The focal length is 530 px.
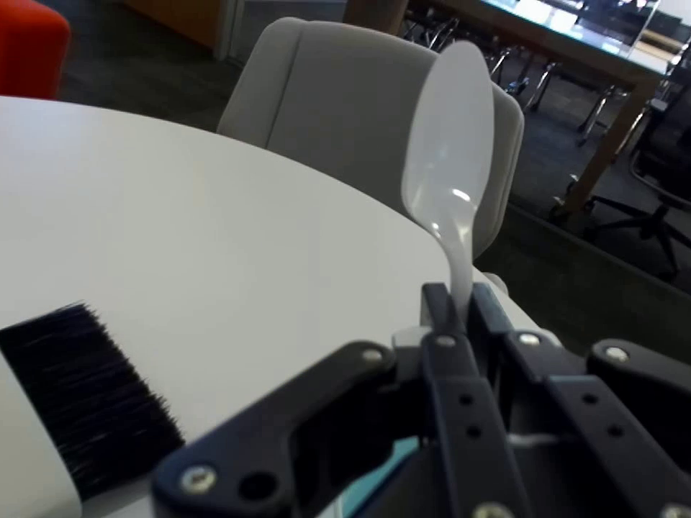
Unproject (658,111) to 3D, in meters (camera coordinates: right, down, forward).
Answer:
(1.514, -0.717, 2.524)

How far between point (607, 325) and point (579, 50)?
1.321 metres

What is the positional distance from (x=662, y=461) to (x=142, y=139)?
2.094ft

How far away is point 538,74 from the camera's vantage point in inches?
188.52

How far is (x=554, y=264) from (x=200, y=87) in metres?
2.228

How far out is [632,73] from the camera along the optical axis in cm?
244.5

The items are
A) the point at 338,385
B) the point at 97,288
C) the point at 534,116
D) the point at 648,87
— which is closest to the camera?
the point at 338,385

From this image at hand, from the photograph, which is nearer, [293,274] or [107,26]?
[293,274]

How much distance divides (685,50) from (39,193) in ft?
9.865

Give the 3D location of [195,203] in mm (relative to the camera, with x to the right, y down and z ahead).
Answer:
(-154, -57, 548)

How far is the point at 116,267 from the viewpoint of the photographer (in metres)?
0.440

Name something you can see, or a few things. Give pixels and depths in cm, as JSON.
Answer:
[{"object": "pale white spoon", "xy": [451, 137], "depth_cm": 17.4}]

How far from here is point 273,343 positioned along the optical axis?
0.425m

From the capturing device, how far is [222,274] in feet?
1.555

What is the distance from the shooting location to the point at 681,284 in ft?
8.594

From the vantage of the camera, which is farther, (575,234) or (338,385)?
(575,234)

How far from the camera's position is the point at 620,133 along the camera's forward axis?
101.74 inches

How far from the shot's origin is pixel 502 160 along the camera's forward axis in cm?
93.5
